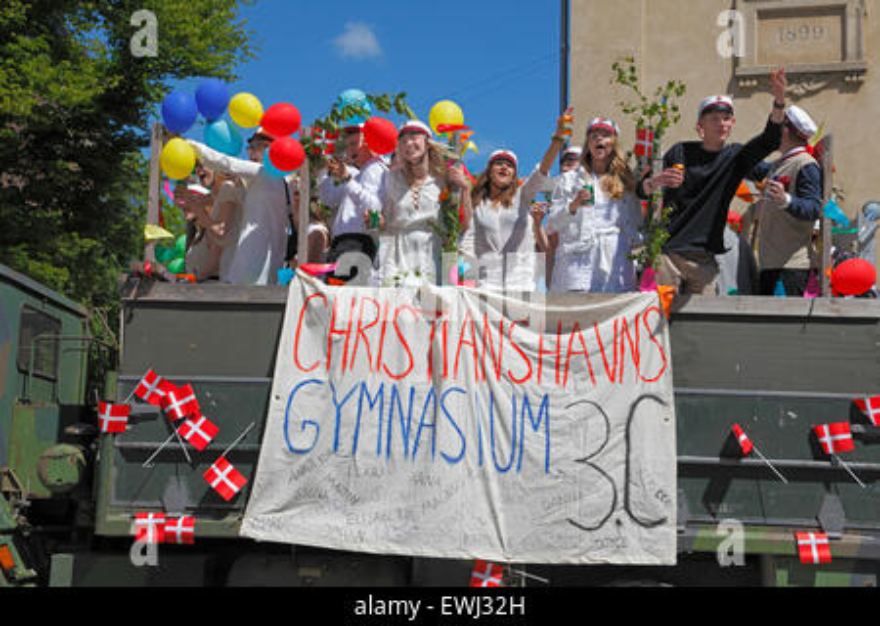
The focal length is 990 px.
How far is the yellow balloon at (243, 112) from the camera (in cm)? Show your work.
Edge pixels: (245, 92), (245, 128)
True size ≈ 23.4 cm
Apparent size = 128 - 92 = 36 px
Distance = focal length · true size / apparent size = 990 · 23.4 / 36 = 643.5 cm
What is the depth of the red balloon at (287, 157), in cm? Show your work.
Edge pixels: (267, 154), (306, 154)
True size ≈ 22.0 cm
Apparent size = 306 - 267 = 39 px
Distance = focal length · true size / apparent size = 990 · 22.0 / 39 = 558.5 cm
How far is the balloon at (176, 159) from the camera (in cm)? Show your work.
Edge pixels: (177, 137), (177, 180)
True size ≈ 24.7 cm
Apparent size = 180 - 137 = 43 px
Distance = focal length · true size / apparent size = 990 · 24.7 / 43 = 568.7 cm
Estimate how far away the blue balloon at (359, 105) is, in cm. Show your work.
Edge pixels: (355, 88), (355, 125)
True size ≈ 23.6 cm
Apparent size = 125 - 88 = 37 px
Distance = focal length · true size / apparent size = 990 · 23.6 / 37 = 631.5 cm
